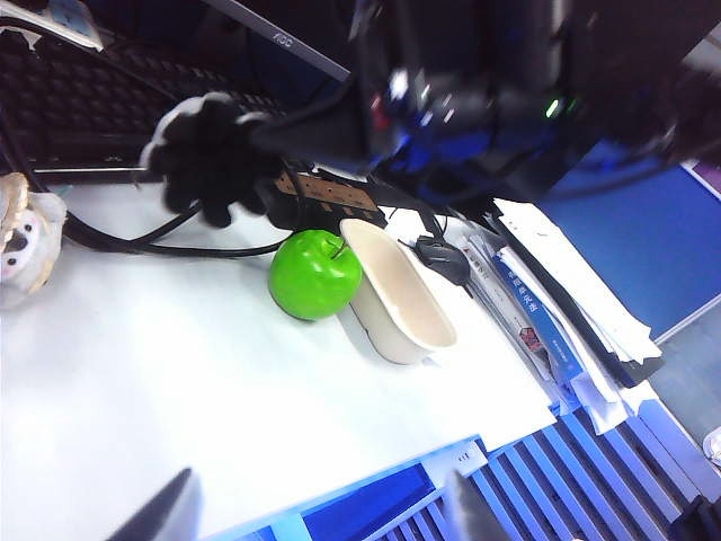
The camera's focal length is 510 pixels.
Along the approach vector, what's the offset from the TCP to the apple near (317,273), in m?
roughly 0.317 m
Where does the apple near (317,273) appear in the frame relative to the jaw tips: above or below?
above
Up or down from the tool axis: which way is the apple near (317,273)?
down
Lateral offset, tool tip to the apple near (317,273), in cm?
left 3.9 cm
